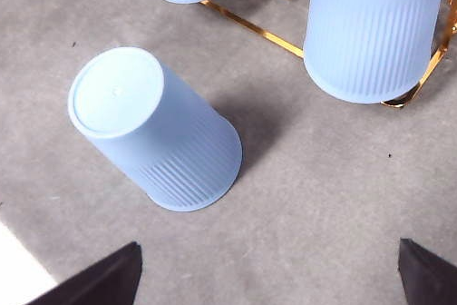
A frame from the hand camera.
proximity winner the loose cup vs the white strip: loose cup
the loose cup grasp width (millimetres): 66
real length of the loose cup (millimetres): 125
